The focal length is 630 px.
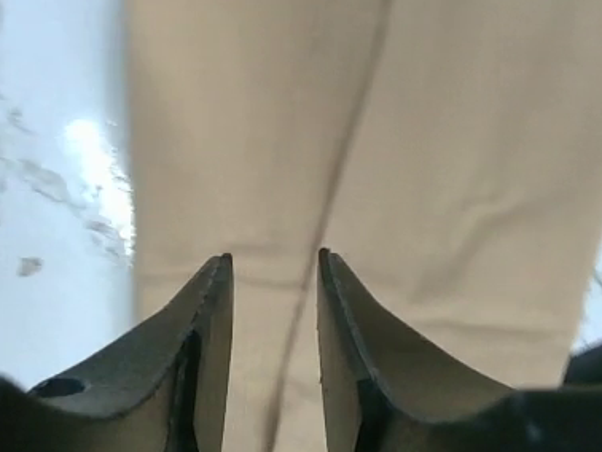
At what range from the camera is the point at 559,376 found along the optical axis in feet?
1.01

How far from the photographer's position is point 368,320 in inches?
4.13

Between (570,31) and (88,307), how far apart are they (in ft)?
0.79

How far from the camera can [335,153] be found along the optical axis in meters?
0.27

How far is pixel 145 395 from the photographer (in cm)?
7.1

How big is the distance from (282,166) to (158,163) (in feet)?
0.17

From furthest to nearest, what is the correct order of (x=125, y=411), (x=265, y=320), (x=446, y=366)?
(x=265, y=320), (x=446, y=366), (x=125, y=411)

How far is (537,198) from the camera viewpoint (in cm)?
27.5

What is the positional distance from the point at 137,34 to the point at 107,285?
10.8cm

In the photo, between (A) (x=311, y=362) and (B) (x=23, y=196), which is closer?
(B) (x=23, y=196)

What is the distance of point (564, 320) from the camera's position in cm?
30.0

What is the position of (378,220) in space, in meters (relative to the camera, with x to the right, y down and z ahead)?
(0.034, -0.003, 0.275)

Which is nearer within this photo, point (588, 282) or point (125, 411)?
point (125, 411)

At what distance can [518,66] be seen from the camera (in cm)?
26.2

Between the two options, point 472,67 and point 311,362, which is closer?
point 472,67

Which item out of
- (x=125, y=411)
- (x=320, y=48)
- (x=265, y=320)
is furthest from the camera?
(x=265, y=320)

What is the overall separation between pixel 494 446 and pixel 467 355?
270 millimetres

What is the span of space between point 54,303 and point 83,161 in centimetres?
6.4

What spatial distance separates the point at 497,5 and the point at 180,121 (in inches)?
5.52

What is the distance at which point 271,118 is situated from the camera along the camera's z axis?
0.854 ft

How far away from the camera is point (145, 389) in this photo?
74 mm

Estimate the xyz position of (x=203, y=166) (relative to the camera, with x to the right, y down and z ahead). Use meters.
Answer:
(-0.041, -0.025, 0.262)

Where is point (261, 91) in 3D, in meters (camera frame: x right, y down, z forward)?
(-0.016, -0.056, 0.257)
